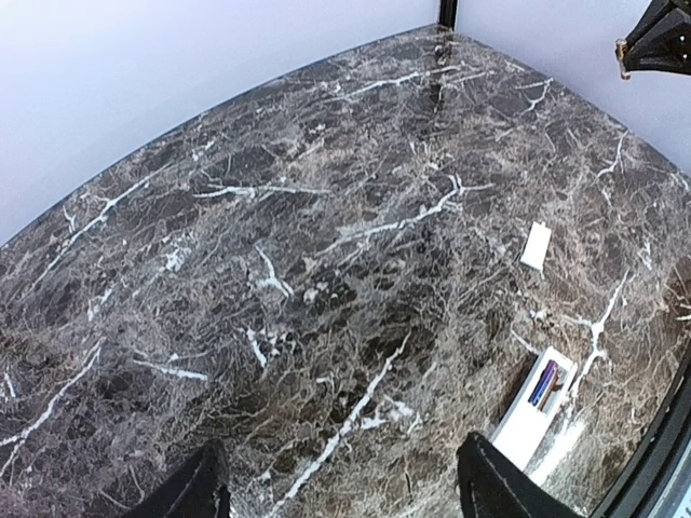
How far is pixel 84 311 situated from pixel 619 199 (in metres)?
0.683

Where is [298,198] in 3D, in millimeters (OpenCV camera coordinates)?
(-43, -71, 418)

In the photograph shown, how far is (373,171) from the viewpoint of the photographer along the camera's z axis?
1.423 feet

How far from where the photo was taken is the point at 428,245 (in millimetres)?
371

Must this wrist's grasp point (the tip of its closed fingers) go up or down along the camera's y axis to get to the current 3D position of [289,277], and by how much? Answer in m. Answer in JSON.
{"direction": "up", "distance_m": 0.037}

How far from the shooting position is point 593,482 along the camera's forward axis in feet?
0.745

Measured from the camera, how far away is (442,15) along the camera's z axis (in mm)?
729

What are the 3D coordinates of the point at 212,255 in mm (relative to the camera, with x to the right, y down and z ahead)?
(-133, -6, 381)

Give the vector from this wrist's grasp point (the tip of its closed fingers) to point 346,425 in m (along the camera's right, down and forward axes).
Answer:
(0.005, 0.080, 0.188)

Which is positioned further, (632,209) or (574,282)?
(632,209)

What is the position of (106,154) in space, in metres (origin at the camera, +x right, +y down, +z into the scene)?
(-0.365, -0.167, 0.494)

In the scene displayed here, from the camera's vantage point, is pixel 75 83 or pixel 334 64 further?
pixel 334 64

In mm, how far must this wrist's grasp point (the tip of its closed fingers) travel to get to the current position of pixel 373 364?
221

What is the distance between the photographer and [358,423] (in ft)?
0.922

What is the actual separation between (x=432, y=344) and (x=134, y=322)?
29.5 cm

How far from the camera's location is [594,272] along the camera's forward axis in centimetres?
33.9

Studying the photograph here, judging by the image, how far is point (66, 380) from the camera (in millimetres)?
306

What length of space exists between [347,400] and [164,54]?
524 millimetres

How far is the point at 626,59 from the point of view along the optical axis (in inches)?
8.72

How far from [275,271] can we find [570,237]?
330mm

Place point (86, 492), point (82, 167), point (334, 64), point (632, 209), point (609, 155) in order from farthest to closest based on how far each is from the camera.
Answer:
point (334, 64)
point (82, 167)
point (609, 155)
point (632, 209)
point (86, 492)

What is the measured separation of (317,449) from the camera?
0.271 meters

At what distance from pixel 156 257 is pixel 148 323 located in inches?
3.21

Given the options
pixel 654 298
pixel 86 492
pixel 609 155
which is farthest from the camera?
pixel 609 155

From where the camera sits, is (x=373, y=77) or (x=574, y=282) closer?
(x=574, y=282)

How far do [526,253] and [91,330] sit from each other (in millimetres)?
476

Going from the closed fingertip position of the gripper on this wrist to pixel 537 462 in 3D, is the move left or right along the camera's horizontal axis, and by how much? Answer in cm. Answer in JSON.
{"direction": "right", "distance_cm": 16.5}
